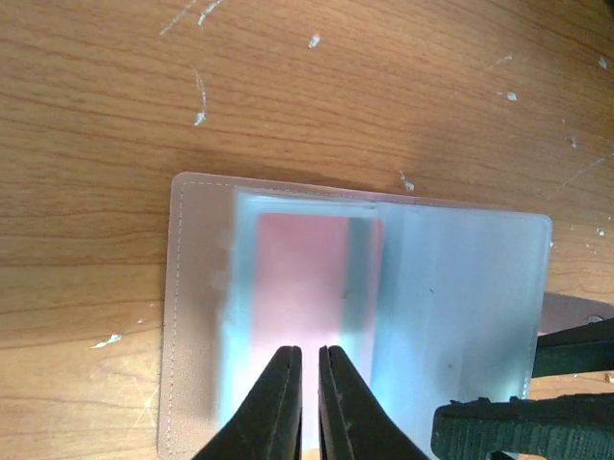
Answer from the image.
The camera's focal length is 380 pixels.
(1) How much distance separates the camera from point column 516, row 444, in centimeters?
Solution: approx. 9.2 centimeters
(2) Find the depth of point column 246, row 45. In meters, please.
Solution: approx. 0.137 meters
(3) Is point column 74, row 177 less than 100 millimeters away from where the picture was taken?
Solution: no
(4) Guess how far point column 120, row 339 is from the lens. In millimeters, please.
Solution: approx. 129 millimeters
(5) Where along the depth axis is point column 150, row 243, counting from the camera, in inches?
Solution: approx. 5.1 inches
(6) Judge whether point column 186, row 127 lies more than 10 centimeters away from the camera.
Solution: yes
